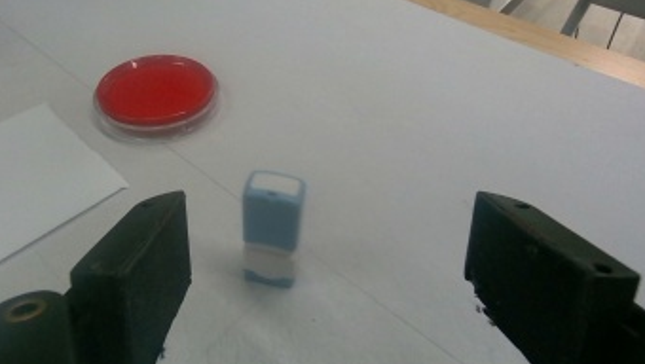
**Question:** The small blue stamp at pixel (272, 226) to the point at (258, 203), how far?
**Answer:** Approximately 0.013 m.

**Question:** What depth would a depth sensor at the camera report for the point at (302, 90)?
**Answer:** Looks like 0.304 m.

**Question:** What's the range from the camera to the small blue stamp at pixel (272, 226)?
**Answer:** Close to 0.161 m.

**Question:** What's the distance from my viewpoint to the point at (310, 361)?
**Answer:** 0.171 m, roughly.

**Question:** Which of the point at (211, 308) and the point at (258, 203) is the camera farther from?
**Answer:** It's the point at (211, 308).

**Question:** What's the z-distance of the point at (245, 355) from the camera?
**Answer:** Depth: 0.169 m.

**Question:** Camera distance of the point at (57, 209)?
**Answer:** Depth: 0.208 m.

**Question:** How far does the camera sit from the point at (441, 349)?
**Answer:** That's 0.181 m.

